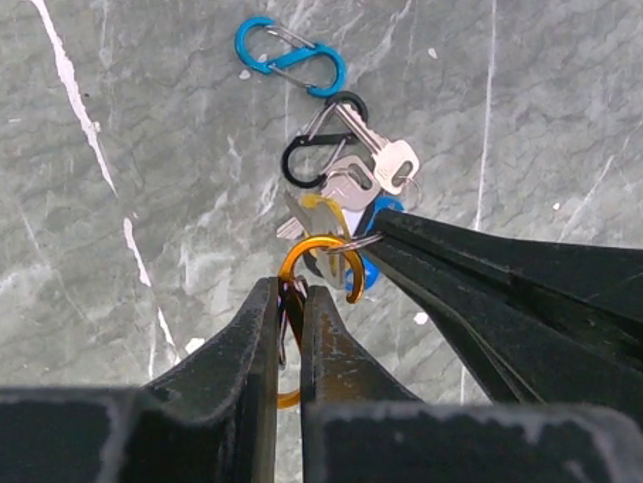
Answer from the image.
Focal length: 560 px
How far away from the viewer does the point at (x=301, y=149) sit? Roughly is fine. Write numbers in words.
ten inches
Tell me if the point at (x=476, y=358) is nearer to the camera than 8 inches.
yes
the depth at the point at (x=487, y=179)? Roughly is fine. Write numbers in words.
eleven inches
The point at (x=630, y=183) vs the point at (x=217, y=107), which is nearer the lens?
the point at (x=217, y=107)
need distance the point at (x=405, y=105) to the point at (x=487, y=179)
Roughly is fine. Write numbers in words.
two inches
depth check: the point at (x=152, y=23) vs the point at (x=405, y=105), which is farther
the point at (x=405, y=105)
